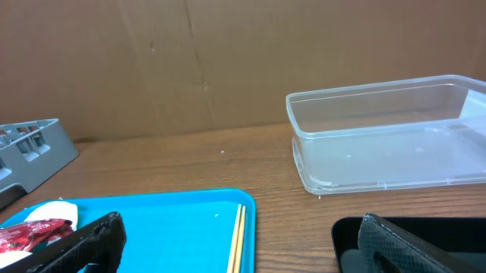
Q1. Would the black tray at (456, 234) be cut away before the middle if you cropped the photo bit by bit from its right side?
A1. yes

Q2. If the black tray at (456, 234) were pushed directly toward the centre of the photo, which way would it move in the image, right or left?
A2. left

